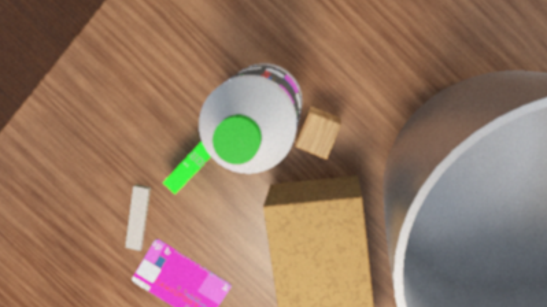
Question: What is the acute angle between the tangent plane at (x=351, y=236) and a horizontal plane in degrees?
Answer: 0

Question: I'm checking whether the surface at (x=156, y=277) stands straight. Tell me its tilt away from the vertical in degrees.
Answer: 90

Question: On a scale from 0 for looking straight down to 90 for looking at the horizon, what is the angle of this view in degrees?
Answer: 14

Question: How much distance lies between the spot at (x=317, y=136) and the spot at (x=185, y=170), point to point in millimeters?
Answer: 119

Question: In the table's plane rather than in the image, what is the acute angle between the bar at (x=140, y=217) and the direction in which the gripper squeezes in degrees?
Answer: 79

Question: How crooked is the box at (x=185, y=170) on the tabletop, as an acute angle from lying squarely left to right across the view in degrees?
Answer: 46

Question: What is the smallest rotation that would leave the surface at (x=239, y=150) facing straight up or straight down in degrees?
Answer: 0

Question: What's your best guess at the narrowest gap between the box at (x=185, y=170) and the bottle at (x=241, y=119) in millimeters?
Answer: 18

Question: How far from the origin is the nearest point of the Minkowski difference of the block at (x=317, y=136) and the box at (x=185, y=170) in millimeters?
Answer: 66

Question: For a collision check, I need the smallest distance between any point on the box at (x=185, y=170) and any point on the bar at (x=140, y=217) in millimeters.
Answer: 23

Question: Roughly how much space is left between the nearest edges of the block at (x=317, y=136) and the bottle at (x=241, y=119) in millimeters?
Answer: 5

